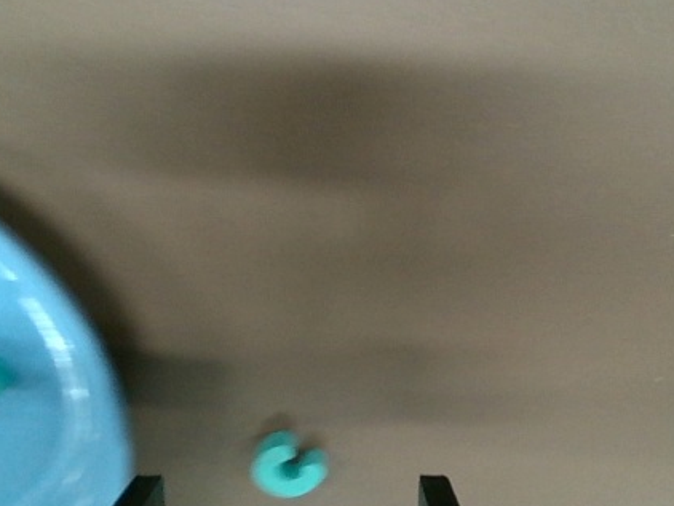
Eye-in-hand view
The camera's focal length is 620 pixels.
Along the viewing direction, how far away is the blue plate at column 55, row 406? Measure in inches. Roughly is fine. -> 8 in
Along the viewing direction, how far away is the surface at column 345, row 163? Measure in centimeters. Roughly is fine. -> 18 cm
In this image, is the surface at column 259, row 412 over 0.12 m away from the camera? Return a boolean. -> True
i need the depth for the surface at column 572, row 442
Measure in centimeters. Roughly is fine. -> 23 cm
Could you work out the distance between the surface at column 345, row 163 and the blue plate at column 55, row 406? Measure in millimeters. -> 130 mm
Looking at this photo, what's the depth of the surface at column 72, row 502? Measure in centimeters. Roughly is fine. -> 22 cm
